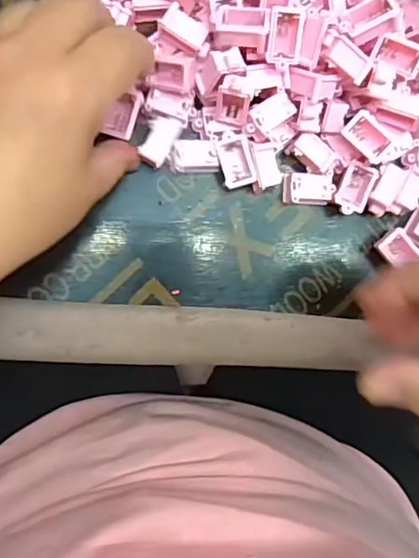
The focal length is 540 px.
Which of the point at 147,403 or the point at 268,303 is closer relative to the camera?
the point at 268,303

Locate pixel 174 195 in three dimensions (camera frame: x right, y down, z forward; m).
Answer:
(-0.020, -0.048, 0.308)

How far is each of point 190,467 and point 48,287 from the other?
0.457 feet

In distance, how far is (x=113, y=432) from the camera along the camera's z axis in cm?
36.1

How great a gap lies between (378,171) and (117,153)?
0.15 m

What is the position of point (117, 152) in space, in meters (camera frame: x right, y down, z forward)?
(-0.047, -0.064, 0.270)

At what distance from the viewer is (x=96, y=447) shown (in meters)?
0.35

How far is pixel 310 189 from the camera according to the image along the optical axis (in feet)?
1.01

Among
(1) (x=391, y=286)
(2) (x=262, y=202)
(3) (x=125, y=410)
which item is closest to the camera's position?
(1) (x=391, y=286)

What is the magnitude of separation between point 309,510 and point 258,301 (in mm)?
119

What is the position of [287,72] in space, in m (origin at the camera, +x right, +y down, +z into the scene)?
(0.042, -0.112, 0.287)

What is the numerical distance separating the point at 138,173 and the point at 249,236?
2.88 inches

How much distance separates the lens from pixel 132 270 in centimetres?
30.5

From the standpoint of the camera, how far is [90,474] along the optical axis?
1.106 feet

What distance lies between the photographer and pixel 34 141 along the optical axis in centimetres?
20.5

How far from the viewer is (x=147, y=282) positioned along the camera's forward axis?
30.6 centimetres

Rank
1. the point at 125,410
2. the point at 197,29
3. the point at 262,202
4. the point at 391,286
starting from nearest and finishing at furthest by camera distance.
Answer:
the point at 391,286, the point at 197,29, the point at 262,202, the point at 125,410

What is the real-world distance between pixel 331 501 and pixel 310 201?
180 mm

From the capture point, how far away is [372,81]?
0.28 m

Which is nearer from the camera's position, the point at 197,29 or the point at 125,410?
the point at 197,29

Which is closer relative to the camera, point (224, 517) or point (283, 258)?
point (224, 517)

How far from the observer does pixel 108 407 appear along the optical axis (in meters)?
0.39

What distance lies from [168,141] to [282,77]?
2.80 inches
